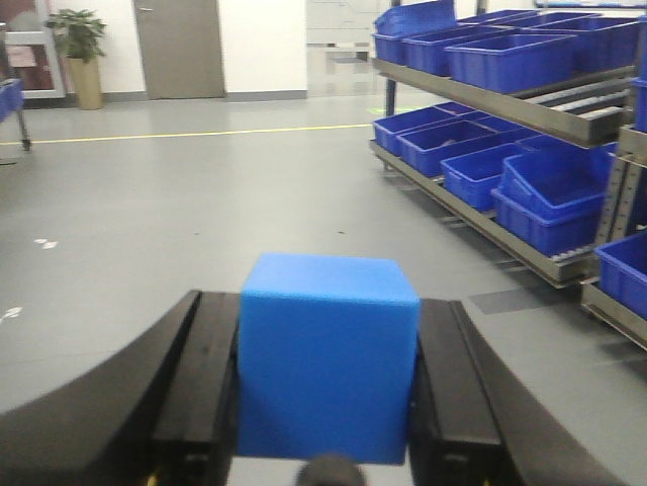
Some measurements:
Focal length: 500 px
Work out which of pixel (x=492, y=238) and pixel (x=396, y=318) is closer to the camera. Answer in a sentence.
Pixel (x=396, y=318) is closer to the camera.
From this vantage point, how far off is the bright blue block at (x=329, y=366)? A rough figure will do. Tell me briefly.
0.1 m.
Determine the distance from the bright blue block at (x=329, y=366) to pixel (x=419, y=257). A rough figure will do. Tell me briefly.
About 2.2 m, straight-line.
